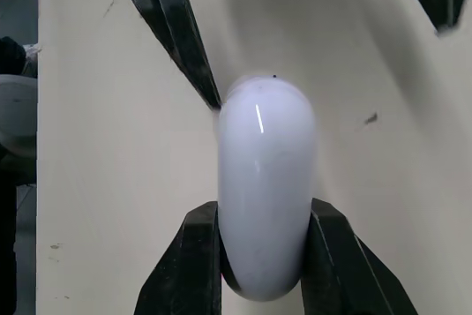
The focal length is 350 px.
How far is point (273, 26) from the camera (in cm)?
17.6
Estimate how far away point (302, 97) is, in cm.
7.4
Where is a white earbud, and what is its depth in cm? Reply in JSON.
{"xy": [266, 118], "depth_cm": 6.7}
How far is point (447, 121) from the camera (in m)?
0.154
